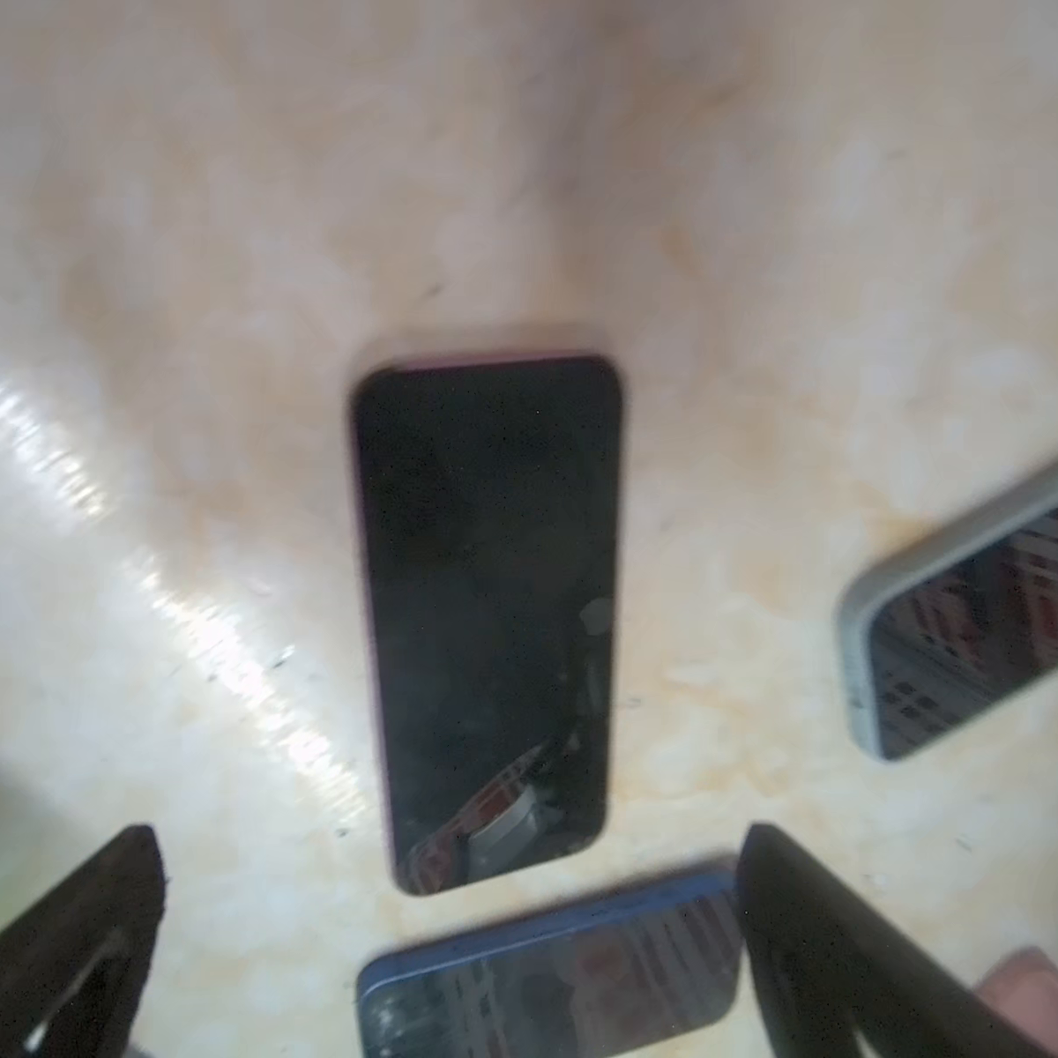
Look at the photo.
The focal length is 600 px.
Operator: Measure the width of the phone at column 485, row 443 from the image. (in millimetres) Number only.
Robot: 69
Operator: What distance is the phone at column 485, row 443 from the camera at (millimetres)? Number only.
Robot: 147
